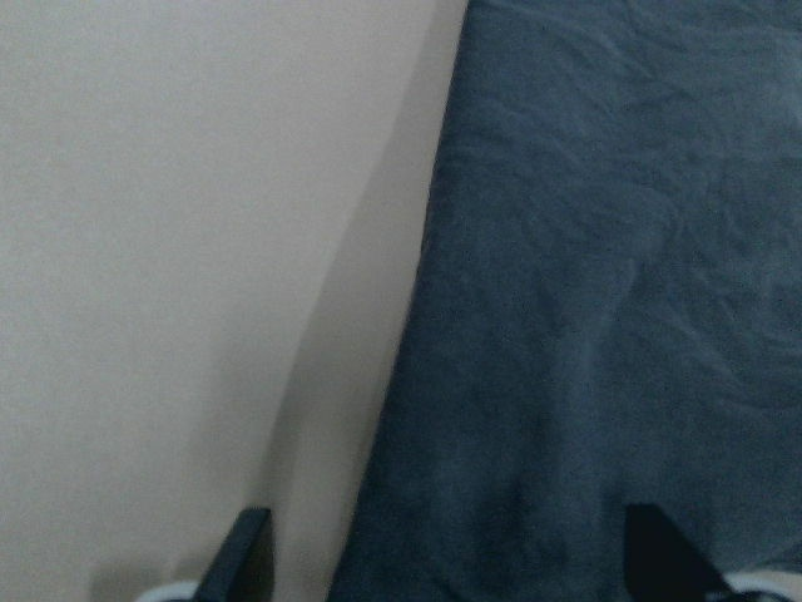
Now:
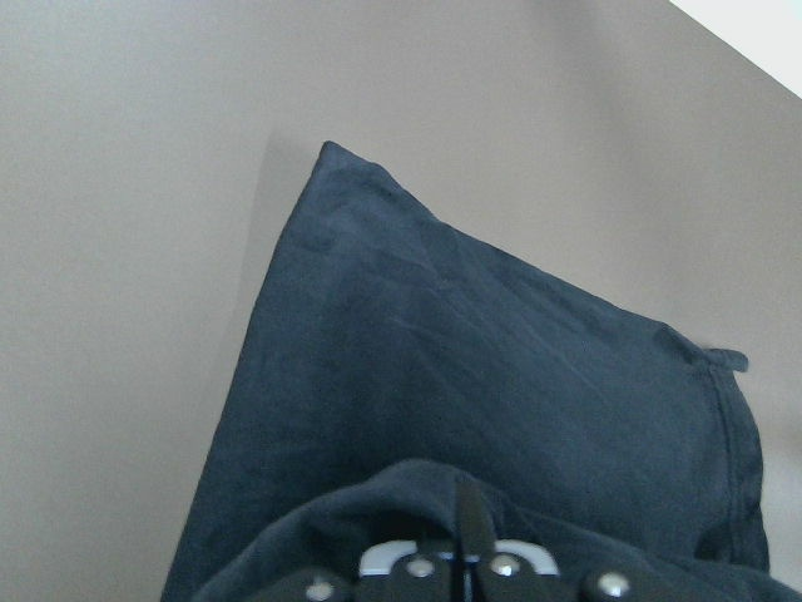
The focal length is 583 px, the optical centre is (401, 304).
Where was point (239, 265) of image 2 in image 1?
out of view
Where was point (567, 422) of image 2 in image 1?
out of view
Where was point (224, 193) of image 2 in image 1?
out of view
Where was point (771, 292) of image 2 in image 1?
out of view
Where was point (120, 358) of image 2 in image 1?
out of view
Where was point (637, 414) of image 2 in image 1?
out of view
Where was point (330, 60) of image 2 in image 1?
out of view
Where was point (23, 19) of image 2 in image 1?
out of view
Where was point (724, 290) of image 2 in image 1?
out of view
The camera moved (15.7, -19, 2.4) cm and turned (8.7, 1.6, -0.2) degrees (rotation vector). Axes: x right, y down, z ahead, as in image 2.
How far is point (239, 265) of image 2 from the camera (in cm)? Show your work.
Match in image 1: out of view, so can't triangulate
Estimated depth ≈ 27.5 cm
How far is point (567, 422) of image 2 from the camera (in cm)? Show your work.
Match in image 1: out of view, so can't triangulate
Estimated depth ≈ 34.5 cm
